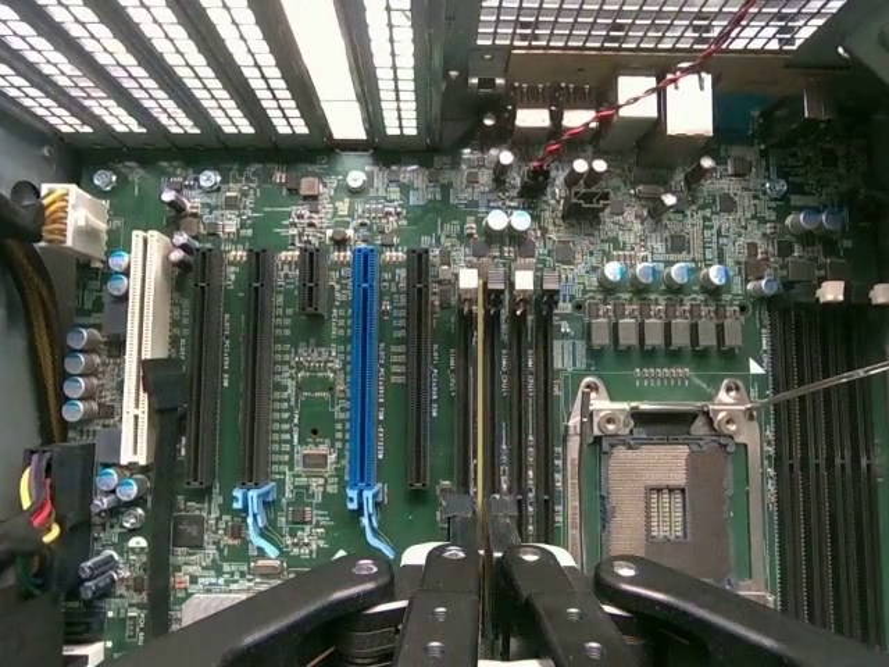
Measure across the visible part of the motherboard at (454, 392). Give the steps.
Physical size ≈ 27.1 cm
Opposite edges: (71, 408), (773, 380)
Apparent size = √((773 - 71)² + (408 - 380)²) = 703 px
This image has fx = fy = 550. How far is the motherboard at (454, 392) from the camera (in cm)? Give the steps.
Distance = focal length × physical size / apparent size = 550 × 27.1 / 703 = 21.2 cm
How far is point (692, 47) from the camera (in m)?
0.186
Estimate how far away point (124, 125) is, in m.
0.201
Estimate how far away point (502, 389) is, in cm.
21.2
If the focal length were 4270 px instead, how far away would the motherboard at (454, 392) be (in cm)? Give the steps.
Distance = focal length × physical size / apparent size = 4270 × 27.1 / 703 = 164.6 cm
